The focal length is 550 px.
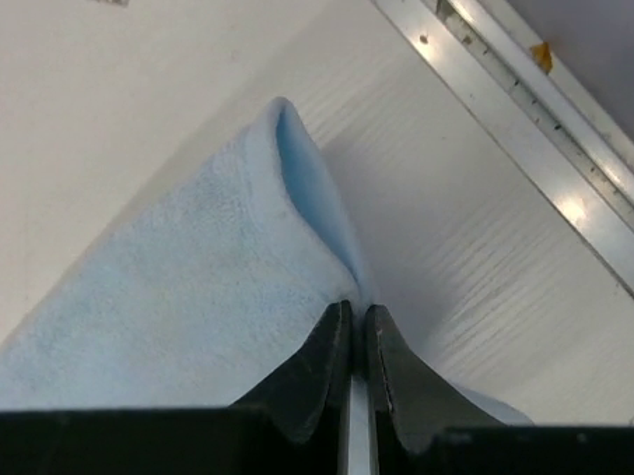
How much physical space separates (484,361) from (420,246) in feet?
0.21

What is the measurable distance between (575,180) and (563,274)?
0.149 ft

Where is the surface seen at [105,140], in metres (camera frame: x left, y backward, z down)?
(0.100, -0.273, -0.046)

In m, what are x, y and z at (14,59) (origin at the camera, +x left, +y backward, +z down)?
(0.143, -0.274, -0.084)

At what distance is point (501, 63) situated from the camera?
25.5 cm

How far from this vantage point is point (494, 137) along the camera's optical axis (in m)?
0.26

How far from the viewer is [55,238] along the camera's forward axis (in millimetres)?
281

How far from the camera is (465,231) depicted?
0.840ft

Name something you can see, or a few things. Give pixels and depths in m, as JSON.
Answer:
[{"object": "aluminium rail", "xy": [563, 173], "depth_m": 0.255}]

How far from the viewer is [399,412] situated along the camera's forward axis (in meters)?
0.07

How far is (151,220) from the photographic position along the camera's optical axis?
0.812 feet

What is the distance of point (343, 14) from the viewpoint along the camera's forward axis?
253 mm

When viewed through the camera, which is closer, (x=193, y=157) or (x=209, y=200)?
(x=209, y=200)

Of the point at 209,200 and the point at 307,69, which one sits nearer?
the point at 209,200

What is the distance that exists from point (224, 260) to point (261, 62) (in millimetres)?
95

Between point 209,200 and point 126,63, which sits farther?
point 126,63

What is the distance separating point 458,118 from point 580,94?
62mm

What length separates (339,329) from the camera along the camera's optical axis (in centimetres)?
12.1
